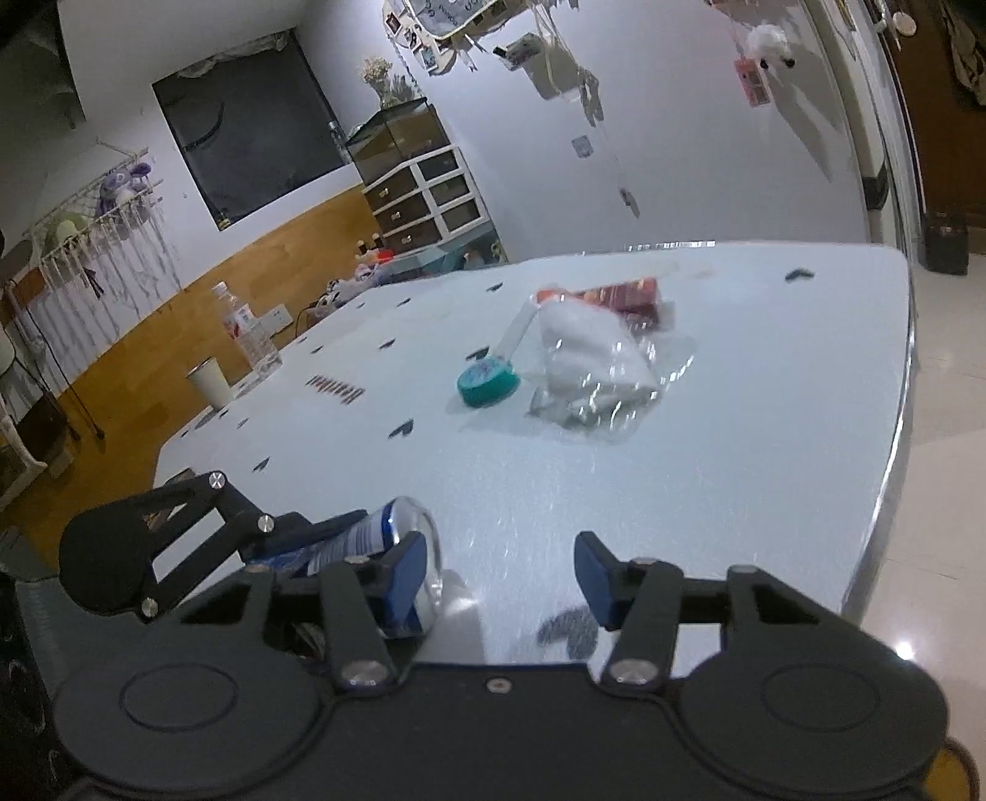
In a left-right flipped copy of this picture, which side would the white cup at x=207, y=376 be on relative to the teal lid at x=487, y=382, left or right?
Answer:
Right
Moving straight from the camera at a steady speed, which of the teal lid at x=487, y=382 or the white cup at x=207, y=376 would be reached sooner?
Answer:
The teal lid
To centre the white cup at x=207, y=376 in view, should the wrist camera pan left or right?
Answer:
Left
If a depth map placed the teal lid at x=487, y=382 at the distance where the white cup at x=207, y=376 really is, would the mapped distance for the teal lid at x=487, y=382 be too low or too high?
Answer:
Too high
